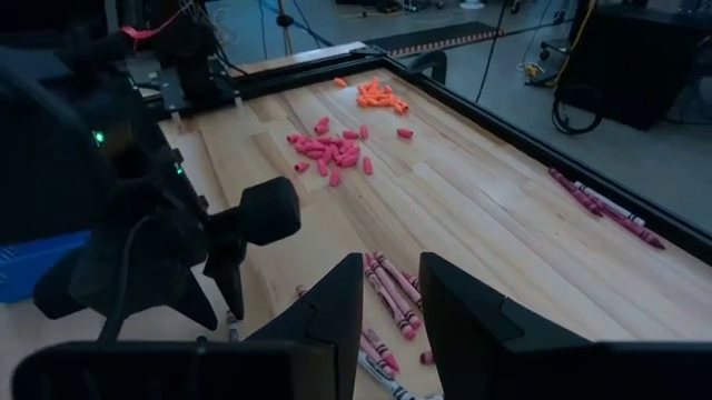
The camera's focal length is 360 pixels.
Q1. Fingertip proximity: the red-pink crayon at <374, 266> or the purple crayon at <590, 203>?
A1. The red-pink crayon.

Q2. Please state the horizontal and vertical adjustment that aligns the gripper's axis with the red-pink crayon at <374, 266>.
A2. Right by 0.4 cm and down by 12.5 cm.

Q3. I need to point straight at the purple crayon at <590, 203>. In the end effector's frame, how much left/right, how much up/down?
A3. Right by 25.1 cm and down by 8.9 cm.

